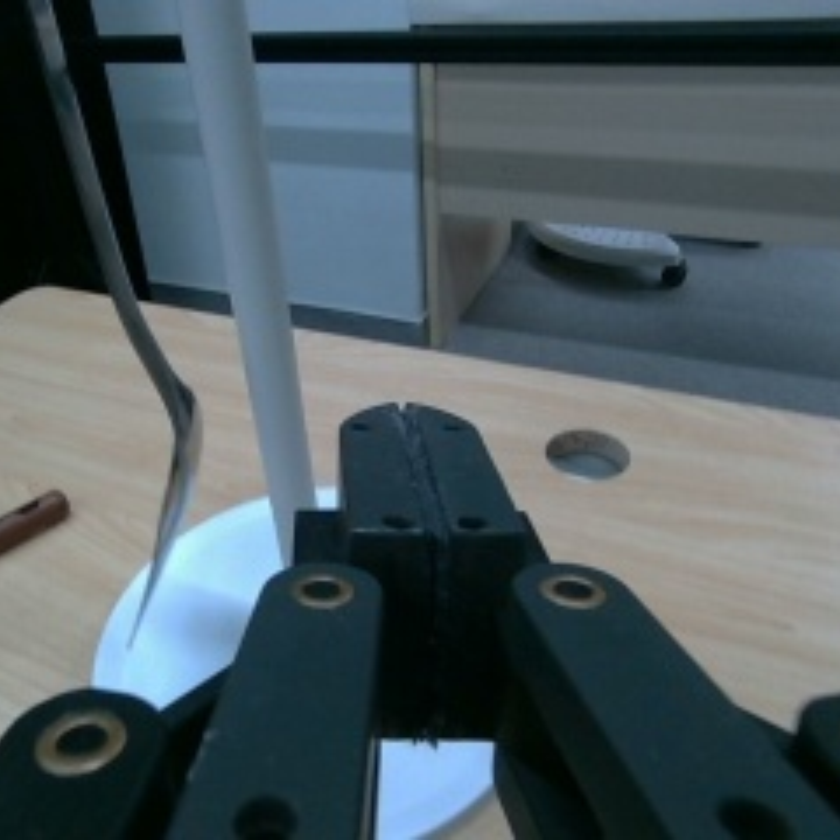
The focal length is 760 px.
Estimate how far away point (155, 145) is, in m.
1.752
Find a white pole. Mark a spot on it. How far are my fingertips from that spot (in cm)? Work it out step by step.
Where the fingertips would meet: at (398, 464), depth ~ 11.2 cm
White pole: at (250, 264), depth ~ 24.3 cm
Forward = object depth - fingertip depth = 24.3 - 11.2 = 13.1 cm
Right of the fingertips ~ -3.7 cm
Down from the fingertips ~ -5.6 cm
Distance = sqrt(forward**2 + right**2 + down**2) = sqrt(13.1**2 + (-3.7)**2 + (-5.6)**2) = 14.7 cm
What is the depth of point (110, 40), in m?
1.310
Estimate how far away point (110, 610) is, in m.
0.392
